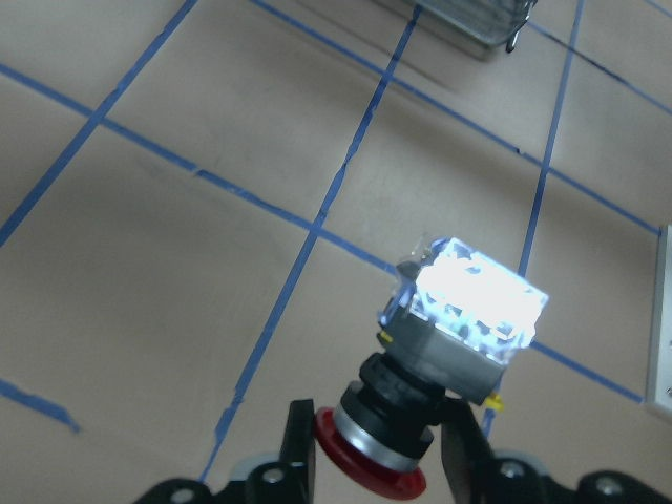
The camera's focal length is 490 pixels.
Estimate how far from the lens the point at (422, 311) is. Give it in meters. approximately 0.133 m
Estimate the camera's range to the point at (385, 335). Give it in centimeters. approximately 13.7 cm
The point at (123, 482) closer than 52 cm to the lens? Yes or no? yes
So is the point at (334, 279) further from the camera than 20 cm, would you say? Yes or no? yes
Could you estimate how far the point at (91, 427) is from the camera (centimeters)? approximately 38.3 cm
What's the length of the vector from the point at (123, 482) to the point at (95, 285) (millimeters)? approximately 162 mm
